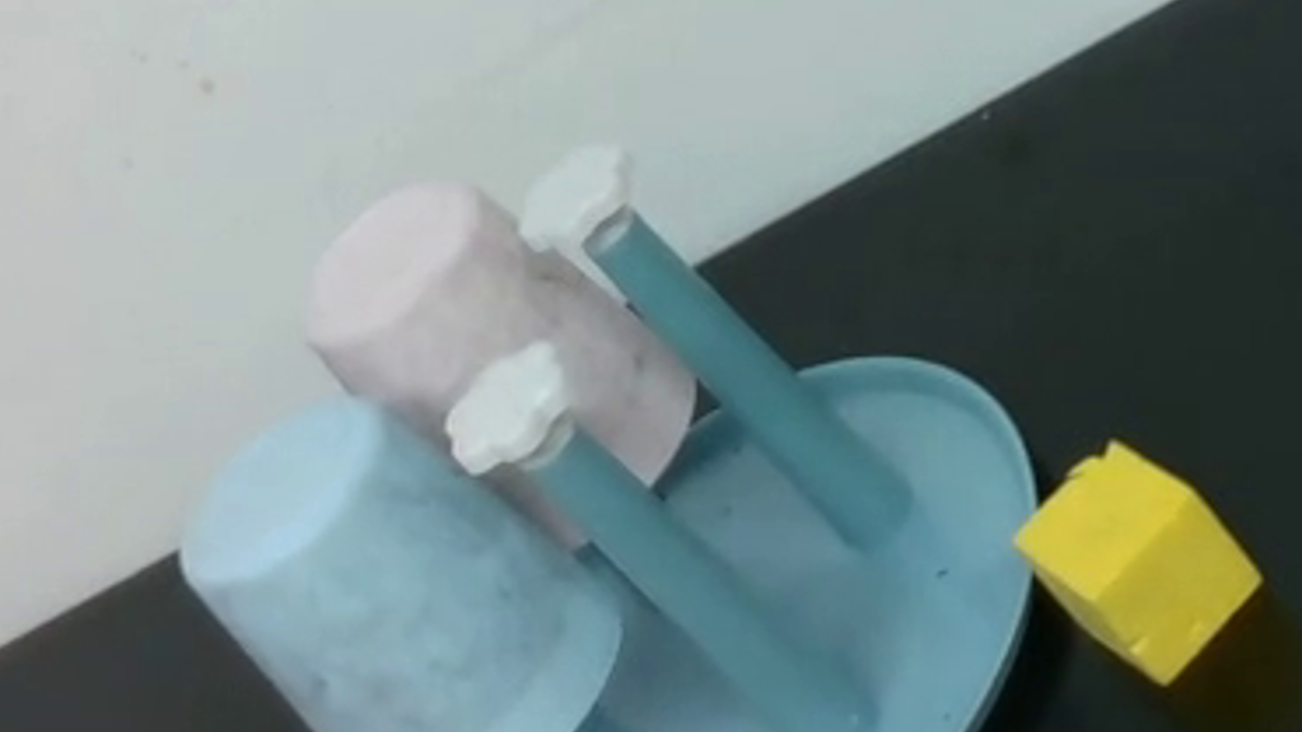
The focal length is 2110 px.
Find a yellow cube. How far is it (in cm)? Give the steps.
Pixel: (1125, 544)
Edge pixels: (1063, 484), (1214, 635)
Size in pixels = √((1214 − 1063)² + (635 − 484)²) = 214 px
Real size ≈ 4.0 cm
Depth = focal length × real size ÷ size in pixels = 2110 × 4.0 ÷ 214 = 39.4 cm
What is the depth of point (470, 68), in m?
0.56
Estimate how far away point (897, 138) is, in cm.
57.9
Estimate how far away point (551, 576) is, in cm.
41.6
